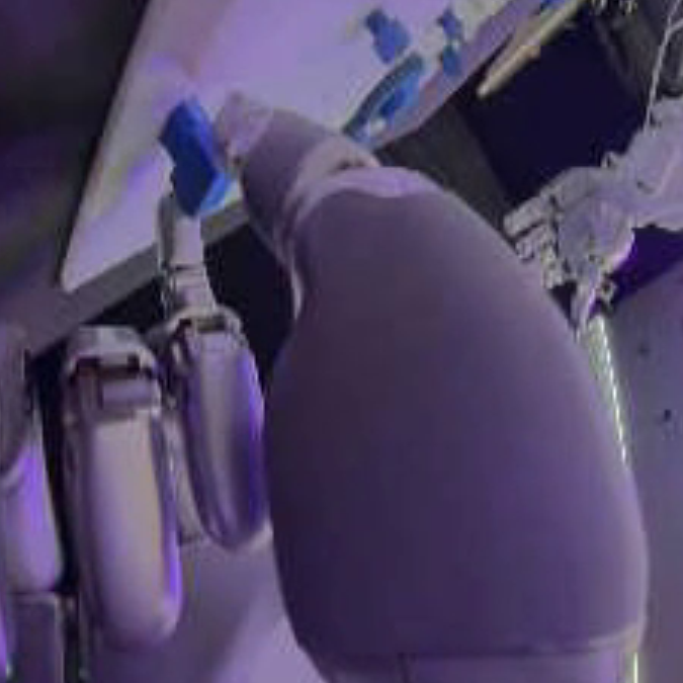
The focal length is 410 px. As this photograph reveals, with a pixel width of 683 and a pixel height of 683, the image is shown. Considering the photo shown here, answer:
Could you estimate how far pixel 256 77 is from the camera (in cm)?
13.0

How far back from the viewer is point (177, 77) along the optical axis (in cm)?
9.9

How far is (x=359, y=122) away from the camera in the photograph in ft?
0.926

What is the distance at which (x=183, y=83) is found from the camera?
4.07 inches

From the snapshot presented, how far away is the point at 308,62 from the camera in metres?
0.151

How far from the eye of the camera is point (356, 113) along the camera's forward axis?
276 mm

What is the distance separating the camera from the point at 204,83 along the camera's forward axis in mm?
111
